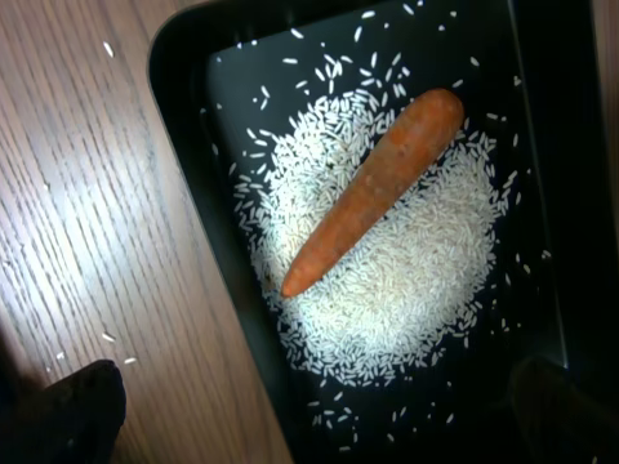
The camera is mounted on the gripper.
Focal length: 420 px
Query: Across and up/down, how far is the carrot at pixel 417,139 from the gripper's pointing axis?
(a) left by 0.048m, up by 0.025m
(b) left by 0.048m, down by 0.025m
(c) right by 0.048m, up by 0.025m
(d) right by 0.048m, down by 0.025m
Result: c
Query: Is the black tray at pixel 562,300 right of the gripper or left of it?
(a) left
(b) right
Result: b
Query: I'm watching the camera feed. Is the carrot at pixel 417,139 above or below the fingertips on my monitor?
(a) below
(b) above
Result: b
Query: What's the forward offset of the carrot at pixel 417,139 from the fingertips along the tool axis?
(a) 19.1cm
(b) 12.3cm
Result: b
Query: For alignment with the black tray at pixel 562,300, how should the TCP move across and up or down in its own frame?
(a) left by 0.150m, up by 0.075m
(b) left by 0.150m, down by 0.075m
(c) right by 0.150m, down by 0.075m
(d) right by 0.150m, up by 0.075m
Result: c
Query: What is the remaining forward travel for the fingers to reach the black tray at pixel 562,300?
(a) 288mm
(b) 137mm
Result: b
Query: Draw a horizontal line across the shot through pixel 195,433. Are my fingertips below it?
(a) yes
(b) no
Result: b
